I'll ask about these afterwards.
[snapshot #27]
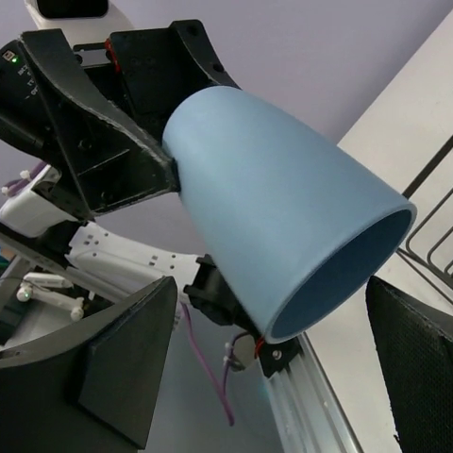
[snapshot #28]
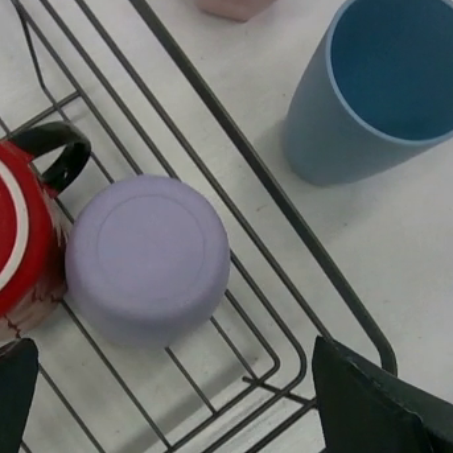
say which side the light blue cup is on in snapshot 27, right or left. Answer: Right
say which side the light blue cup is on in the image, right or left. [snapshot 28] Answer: Right
